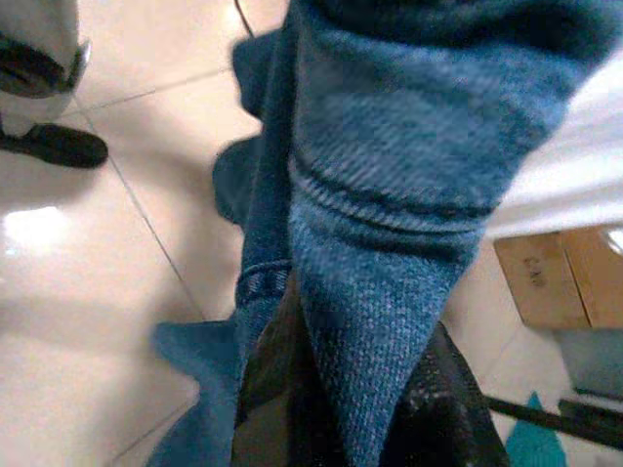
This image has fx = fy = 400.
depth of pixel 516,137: 2.4 inches.
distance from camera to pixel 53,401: 23.7 inches.
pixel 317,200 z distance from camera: 2.5 inches.
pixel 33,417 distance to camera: 23.1 inches.
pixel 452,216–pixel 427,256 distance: 0.3 inches.
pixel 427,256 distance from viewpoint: 2.4 inches.
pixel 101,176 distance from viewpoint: 26.6 inches.
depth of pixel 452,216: 2.5 inches.
